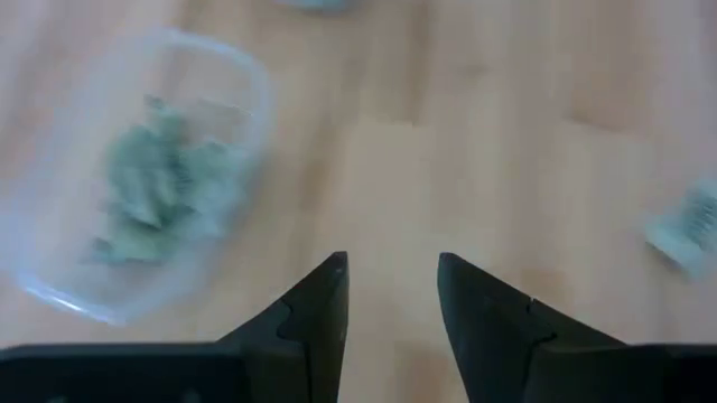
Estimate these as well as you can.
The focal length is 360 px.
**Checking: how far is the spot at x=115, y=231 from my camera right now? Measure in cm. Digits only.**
18

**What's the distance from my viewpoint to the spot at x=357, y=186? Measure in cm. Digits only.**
21

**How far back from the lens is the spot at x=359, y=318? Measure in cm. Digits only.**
19

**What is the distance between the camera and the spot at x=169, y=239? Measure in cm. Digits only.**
18

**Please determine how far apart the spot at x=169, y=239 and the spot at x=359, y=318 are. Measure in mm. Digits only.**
106

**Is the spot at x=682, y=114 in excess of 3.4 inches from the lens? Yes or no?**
Yes

